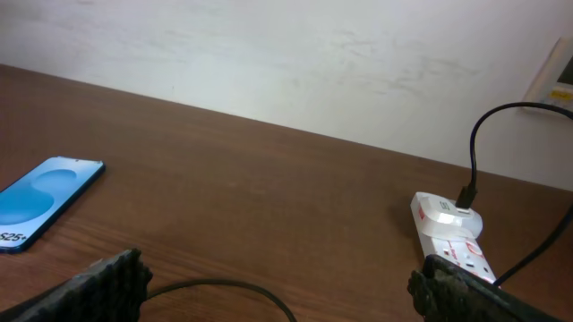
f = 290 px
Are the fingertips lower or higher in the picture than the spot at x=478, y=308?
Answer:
In the picture, the fingertips appear higher than the spot at x=478, y=308.
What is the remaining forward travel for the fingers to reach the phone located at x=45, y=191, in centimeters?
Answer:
The phone located at x=45, y=191 is 21.5 centimeters ahead.
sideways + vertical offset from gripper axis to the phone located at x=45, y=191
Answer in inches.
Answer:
You'd move 11.0 inches left and 4.0 inches down.
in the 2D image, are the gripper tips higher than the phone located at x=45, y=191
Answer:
No.
